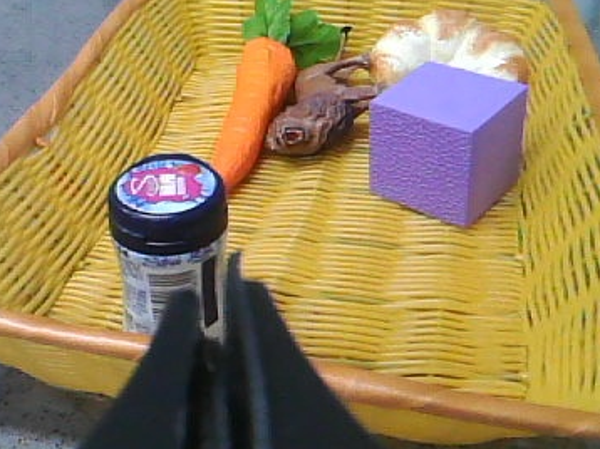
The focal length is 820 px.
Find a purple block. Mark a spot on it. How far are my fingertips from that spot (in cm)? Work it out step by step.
Where the fingertips would meet: at (225, 351), depth ≈ 11.7 cm
Purple block: at (446, 126), depth ≈ 41.0 cm
Ahead = object depth − fingertip depth = 41.0 − 11.7 = 29.3 cm
Right of the fingertips ≈ 11.7 cm
Down from the fingertips ≈ -3.1 cm
Distance = √(ahead² + right² + down²) = √(29.3² + 11.7² + (-3.1)²) = 31.7 cm
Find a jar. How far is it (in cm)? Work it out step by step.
Pixel: (166, 201)
Opposite edges: (116, 247), (225, 247)
Size in pixels = 225 − 116 = 109 px
True size ≈ 4.3 cm
Depth = focal length × true size ÷ size in pixels = 820 × 4.3 ÷ 109 = 32.3 cm
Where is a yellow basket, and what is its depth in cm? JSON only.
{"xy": [501, 327], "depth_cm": 36.7}
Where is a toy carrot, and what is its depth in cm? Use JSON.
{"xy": [289, 42], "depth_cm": 56.7}
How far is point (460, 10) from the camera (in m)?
0.576
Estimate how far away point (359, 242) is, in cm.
42.7
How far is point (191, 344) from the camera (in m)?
0.095
